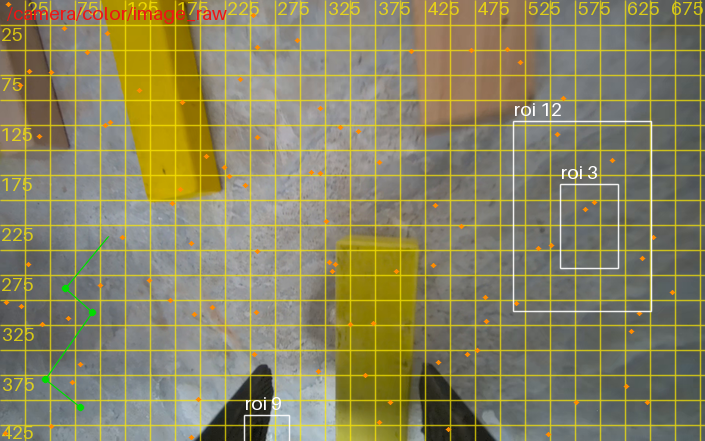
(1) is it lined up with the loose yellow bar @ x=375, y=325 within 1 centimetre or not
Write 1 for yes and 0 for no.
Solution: 0
